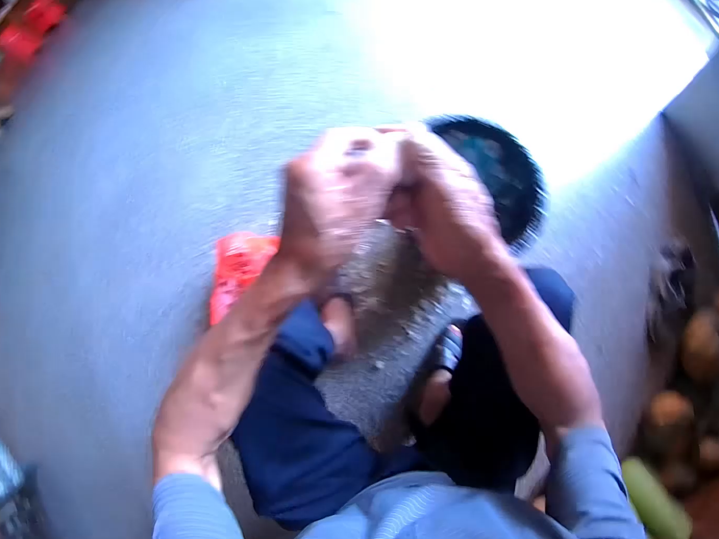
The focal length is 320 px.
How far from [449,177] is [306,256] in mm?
118

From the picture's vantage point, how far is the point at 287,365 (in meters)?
0.357

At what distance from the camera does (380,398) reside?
2.342 feet

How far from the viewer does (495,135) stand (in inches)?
20.63

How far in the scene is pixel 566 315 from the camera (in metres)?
0.346

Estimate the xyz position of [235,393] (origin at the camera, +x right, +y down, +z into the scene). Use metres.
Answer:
(-0.104, 0.106, 0.244)

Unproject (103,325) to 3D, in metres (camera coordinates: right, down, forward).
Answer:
(-0.874, 0.194, 0.832)

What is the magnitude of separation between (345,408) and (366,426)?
6.7 centimetres

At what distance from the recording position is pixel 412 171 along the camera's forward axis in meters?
0.226

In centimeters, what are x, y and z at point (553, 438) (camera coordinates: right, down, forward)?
(20.1, 17.3, 25.2)

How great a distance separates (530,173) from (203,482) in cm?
64.2

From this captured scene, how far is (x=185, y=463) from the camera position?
210 millimetres

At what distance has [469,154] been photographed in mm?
611

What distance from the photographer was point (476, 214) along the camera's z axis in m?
0.225

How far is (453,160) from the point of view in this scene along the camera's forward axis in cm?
24.6

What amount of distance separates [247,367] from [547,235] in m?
0.769
